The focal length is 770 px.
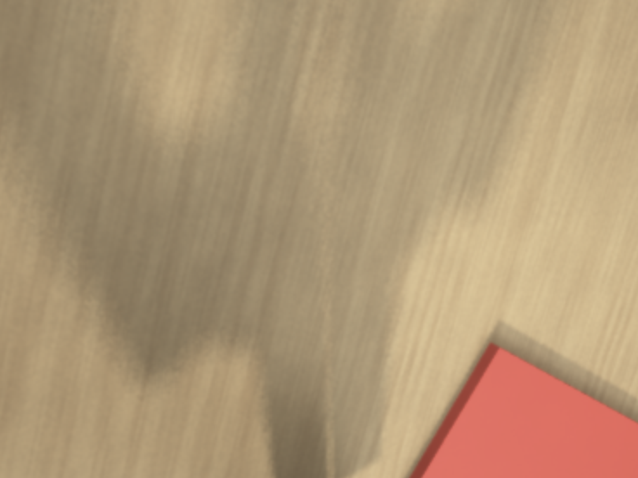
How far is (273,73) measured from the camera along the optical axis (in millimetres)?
117

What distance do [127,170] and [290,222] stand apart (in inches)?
1.00

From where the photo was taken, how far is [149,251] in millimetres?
118

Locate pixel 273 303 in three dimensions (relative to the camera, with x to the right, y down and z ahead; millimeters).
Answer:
(-7, 11, 125)

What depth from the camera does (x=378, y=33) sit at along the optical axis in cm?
12.1

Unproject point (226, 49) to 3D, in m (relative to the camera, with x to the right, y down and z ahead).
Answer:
(-0.013, -0.027, 0.115)

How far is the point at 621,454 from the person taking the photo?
0.15 meters

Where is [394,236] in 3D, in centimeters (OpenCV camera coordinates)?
(1.3, 0.0, 12.9)

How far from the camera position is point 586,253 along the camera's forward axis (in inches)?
5.59

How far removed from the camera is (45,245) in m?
0.11

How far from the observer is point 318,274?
0.13 m

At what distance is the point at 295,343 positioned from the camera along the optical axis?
0.420 ft

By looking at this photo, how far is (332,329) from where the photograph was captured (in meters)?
0.13
